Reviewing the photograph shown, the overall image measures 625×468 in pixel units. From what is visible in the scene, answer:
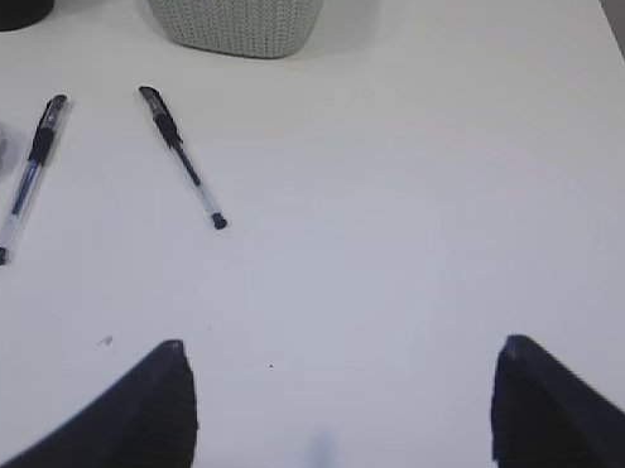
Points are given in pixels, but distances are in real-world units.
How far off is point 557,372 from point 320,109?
16.57 inches

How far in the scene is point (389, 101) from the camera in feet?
1.67

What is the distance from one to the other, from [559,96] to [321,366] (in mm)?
329

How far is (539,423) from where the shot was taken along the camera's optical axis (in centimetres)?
9.4

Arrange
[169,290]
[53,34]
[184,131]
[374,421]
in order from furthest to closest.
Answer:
[53,34] > [184,131] > [169,290] > [374,421]

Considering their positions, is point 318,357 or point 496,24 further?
point 496,24

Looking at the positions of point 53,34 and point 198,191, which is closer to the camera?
point 198,191

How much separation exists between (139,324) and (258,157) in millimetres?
155

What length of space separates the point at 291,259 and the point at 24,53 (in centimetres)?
29.6

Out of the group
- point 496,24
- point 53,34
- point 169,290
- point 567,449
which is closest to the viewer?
point 567,449

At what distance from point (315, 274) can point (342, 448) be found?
0.367 feet

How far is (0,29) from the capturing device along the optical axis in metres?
0.54

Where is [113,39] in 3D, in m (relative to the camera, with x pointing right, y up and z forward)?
(-0.169, 0.166, 0.539)

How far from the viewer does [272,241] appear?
415 mm

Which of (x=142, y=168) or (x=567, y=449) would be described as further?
(x=142, y=168)

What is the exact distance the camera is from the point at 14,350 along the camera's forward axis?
1.187ft

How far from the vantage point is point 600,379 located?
1.194ft

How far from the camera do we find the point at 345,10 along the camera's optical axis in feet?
1.93

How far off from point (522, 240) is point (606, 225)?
68mm

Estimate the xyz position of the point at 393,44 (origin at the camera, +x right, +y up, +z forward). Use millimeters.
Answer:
(73, 172, 558)

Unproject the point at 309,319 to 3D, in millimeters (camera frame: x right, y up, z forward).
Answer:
(-1, -53, 381)

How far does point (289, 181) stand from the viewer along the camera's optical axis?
1.477ft

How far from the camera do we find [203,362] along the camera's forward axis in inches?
14.21
